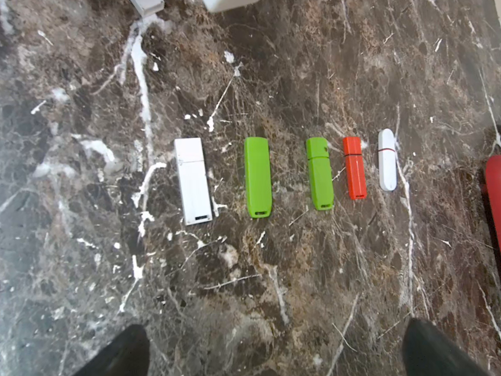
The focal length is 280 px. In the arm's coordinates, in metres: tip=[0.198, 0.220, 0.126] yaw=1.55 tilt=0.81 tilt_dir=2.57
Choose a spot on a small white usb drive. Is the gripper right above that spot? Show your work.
Small white usb drive: pixel (197, 206)
Spot straight below the gripper: (199, 285)
Offset right in the image ≈ -0.006 m
Offset up in the image ≈ 0.050 m
Image right, in the arm's axes = (cos(yaw), sin(yaw)) = (cos(1.55), sin(1.55)) = (0.021, 1.000)
Image up, in the arm's axes = (-sin(yaw), cos(yaw)) = (-1.000, 0.021)
Move = offset right × image right + offset up × image up = -0.006 × (0.021, 1.000) + 0.050 × (-1.000, 0.021) = (-0.050, -0.005) m
Target = tip + move = (0.198, 0.220) + (-0.050, -0.005) = (0.148, 0.215) m
Length of the move = √((-0.050)² + (-0.005)²) = 0.050 m
Lined up (within 0.02 m)? 0.050 ≥ 0.02, so no
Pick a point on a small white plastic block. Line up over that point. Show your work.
Small white plastic block: pixel (146, 0)
Spot straight below the gripper: (199, 285)
Offset right in the image ≈ -0.050 m
Offset up in the image ≈ 0.186 m
Image right, in the arm's axes = (cos(yaw), sin(yaw)) = (cos(1.55), sin(1.55)) = (0.021, 1.000)
Image up, in the arm's axes = (-sin(yaw), cos(yaw)) = (-1.000, 0.021)
Move = offset right × image right + offset up × image up = -0.050 × (0.021, 1.000) + 0.186 × (-1.000, 0.021) = (-0.187, -0.046) m
Target = tip + move = (0.198, 0.220) + (-0.187, -0.046) = (0.011, 0.174) m
Length of the move = √((-0.187)² + (-0.046)²) = 0.193 m
Lined up before moving (within 0.02 m)? 0.193 ≥ 0.02, so no
